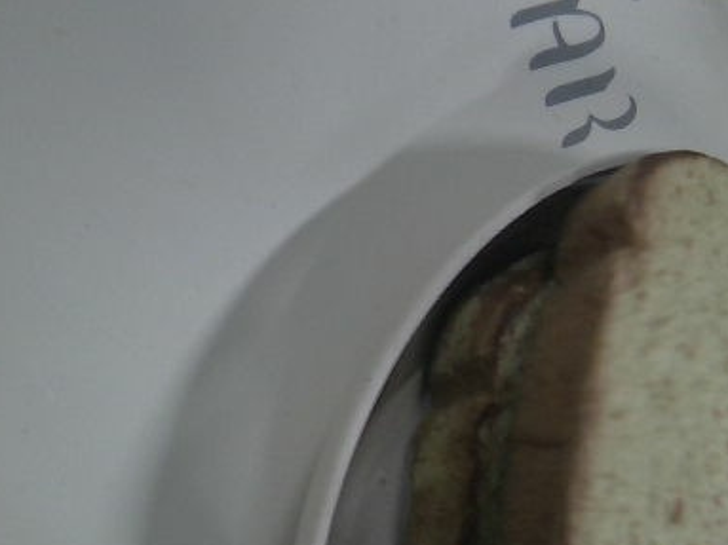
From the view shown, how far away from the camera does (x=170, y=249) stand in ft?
0.542

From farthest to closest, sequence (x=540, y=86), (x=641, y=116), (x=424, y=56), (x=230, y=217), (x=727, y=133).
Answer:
(x=727, y=133) → (x=641, y=116) → (x=540, y=86) → (x=424, y=56) → (x=230, y=217)

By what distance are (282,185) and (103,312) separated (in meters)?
0.045

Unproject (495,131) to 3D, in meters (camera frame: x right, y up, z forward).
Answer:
(0.031, 0.033, 0.213)

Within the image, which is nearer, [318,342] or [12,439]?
[12,439]

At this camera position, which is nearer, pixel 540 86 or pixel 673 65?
pixel 540 86

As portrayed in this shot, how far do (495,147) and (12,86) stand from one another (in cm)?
11.2

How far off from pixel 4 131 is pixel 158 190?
0.097 feet

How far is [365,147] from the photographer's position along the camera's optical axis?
192 mm

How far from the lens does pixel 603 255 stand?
167mm

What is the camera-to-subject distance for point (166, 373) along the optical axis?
0.165 metres

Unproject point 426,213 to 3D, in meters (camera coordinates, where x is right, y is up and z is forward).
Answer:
(0.014, 0.013, 0.201)

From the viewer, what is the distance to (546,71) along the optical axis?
0.732 ft

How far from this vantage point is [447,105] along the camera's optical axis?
0.671 ft

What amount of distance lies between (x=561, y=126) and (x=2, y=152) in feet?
0.448

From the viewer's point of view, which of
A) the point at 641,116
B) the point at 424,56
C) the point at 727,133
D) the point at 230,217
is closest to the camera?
the point at 230,217

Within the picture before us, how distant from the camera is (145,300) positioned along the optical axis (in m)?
0.162

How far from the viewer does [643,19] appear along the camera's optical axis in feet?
0.803

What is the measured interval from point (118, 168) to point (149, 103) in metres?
0.014

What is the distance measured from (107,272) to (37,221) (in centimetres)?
1.6

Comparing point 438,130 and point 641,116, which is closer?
point 438,130

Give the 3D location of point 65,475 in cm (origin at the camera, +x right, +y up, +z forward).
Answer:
(-5.3, -3.7, 15.4)

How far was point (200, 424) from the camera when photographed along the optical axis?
16.9cm
